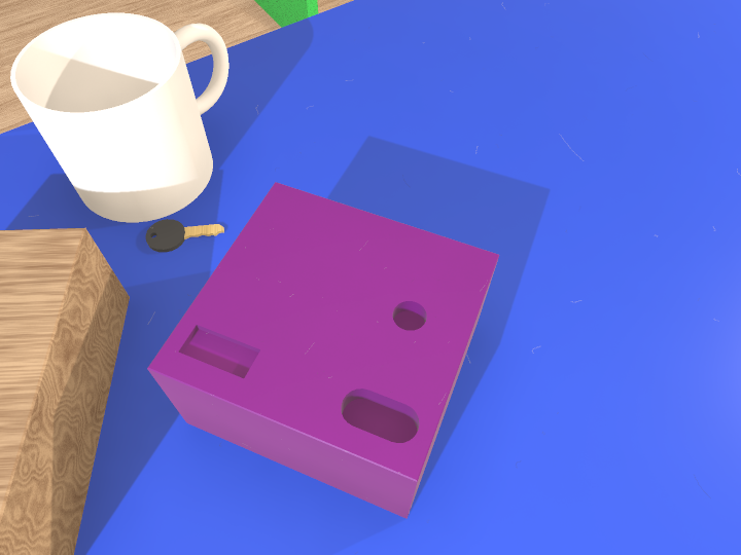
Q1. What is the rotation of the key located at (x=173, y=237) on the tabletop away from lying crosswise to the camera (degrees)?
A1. 24

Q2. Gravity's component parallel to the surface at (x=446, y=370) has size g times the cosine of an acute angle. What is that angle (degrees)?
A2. 90

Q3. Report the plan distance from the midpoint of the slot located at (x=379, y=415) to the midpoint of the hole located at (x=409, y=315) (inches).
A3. 1.8

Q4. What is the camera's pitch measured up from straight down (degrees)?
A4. 34

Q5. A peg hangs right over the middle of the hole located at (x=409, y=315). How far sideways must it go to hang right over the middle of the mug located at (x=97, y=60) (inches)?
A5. 8.6

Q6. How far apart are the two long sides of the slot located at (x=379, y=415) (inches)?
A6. 0.6

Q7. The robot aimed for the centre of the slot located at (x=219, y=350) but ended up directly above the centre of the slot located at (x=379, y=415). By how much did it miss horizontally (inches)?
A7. 2.8

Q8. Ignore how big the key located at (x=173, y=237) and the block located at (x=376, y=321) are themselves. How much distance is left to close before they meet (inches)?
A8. 1.7

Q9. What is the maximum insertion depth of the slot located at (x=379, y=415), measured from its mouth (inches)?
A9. 0.4

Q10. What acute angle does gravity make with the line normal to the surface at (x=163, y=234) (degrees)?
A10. 0

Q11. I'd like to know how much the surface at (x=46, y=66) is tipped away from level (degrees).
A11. 90

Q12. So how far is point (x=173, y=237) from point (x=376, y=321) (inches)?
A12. 6.4

